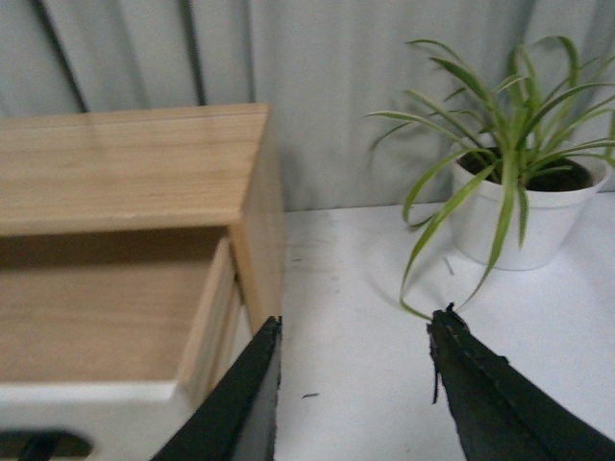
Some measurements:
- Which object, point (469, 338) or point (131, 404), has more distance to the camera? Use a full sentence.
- Ranking point (469, 338) and point (131, 404) by depth, the farther comes out as point (131, 404).
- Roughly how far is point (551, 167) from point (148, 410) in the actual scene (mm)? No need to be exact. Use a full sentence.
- Measured point to point, point (551, 167) and point (148, 410) are 520 mm apart.
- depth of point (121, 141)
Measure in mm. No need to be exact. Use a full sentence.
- Point (121, 141) has a depth from the camera of 395 mm.
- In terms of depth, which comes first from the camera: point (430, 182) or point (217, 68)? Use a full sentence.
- Of point (430, 182) and point (217, 68), the lower depth value goes to point (217, 68).
